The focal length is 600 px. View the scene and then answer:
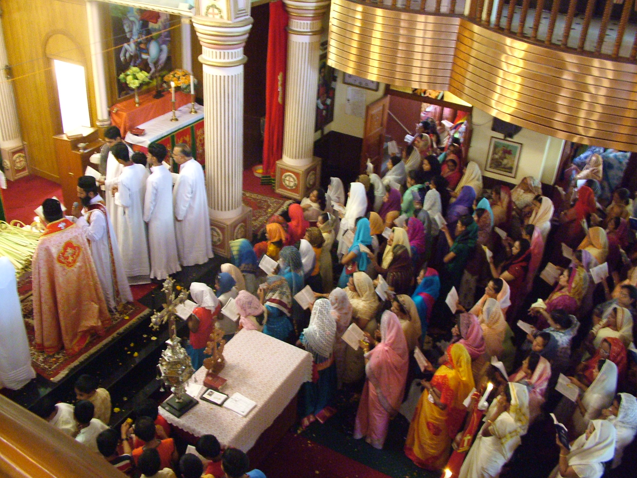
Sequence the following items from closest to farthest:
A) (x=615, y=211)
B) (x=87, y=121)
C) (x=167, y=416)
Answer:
(x=167, y=416) < (x=615, y=211) < (x=87, y=121)

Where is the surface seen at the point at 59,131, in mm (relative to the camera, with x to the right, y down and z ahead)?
(-4065, -1696, 9422)

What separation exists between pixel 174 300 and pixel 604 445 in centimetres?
333

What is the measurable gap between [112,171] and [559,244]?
5.91 m

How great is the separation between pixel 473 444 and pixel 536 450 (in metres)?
1.05

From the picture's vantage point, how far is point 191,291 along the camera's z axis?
215 inches

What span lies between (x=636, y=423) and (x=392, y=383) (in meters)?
2.00

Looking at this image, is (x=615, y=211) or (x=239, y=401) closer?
(x=239, y=401)

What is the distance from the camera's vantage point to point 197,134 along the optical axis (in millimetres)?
10023

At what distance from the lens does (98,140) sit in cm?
820

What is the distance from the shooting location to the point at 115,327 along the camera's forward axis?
6.57 m

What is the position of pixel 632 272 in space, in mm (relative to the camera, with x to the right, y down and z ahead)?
(3510, 379, 6695)

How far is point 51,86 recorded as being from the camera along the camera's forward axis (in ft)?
29.8

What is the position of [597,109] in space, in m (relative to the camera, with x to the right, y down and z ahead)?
(1.77, -0.82, 3.81)

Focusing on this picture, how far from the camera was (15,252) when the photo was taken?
5707 millimetres

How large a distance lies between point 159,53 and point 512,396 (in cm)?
785

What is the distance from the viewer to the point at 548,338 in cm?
532

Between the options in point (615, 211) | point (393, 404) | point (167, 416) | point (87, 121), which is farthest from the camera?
point (87, 121)

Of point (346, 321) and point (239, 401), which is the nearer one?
point (239, 401)

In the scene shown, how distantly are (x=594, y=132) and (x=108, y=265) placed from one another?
16.1 ft

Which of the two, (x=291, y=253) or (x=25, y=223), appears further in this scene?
(x=25, y=223)

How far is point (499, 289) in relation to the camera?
602 centimetres

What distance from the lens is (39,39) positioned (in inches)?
347
